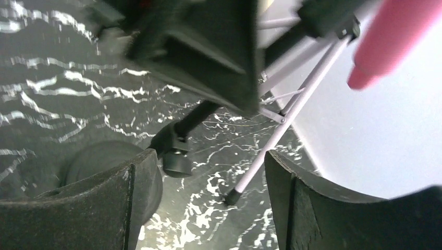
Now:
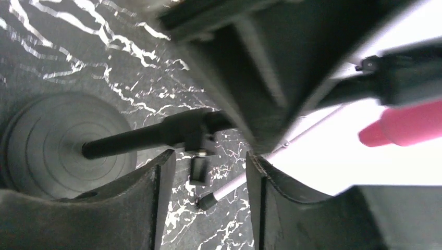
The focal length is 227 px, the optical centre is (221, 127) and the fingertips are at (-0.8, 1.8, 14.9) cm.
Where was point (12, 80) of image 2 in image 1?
[38, 151]
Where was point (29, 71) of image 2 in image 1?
[48, 140]
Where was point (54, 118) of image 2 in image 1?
[87, 168]
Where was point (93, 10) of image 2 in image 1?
[81, 77]
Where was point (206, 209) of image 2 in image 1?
[234, 204]
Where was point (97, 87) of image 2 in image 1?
[102, 133]
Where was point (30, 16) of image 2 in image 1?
[37, 101]
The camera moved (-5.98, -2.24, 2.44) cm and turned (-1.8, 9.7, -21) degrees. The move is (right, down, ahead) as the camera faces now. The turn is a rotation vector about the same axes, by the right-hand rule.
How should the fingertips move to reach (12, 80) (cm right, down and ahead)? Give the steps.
Match in image 1: (38, 151)
Lens distortion: small
Without the rotation = (38, 151) rotated by (1.8, -9.7, 21) degrees = (-30, 61)
Disparity in x = -30 − 12 = -42 px
Pixels from centre = -30 − 221 = -251 px
Depth = (focal length × move right − pixels from centre × move ahead) / disparity = (227 × (-5.98) − (-251) × 2.44) / (-42) = (-1357.46 − (-612.44)) / (-42) = -745.02 / (-42) = 17.7 cm
Right of the camera ≈ -16.6 cm
Down from the camera ≈ -3.7 cm
Offset = (right, down, depth) − fingertips = (-16.6, -3.7, 17.7) − (-0.8, 1.8, 14.9) = (-15.8, -5.5, 2.8) cm
Would the fingertips close on that exact spot? no
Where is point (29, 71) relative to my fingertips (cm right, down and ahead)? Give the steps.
Match in image 1: (48, 140)
Lens distortion: small
Without the rotation = (48, 140) rotated by (1.8, -9.7, 21) degrees = (-13, 53)
Disparity in x = -13 − 29 = -42 px
Pixels from centre = -13 − 221 = -234 px
Depth = (focal length × move right − pixels from centre × move ahead) / disparity = (227 × (-5.98) − (-234) × 2.44) / (-42) = (-1357.46 − (-570.96)) / (-42) = -786.5 / (-42) = 18.7 cm
Right of the camera ≈ -16.1 cm
Down from the camera ≈ -4.7 cm
Offset = (right, down, depth) − fingertips = (-16.1, -4.7, 18.7) − (-0.8, 1.8, 14.9) = (-15.3, -6.5, 3.8) cm
Would the fingertips close on that exact spot? no
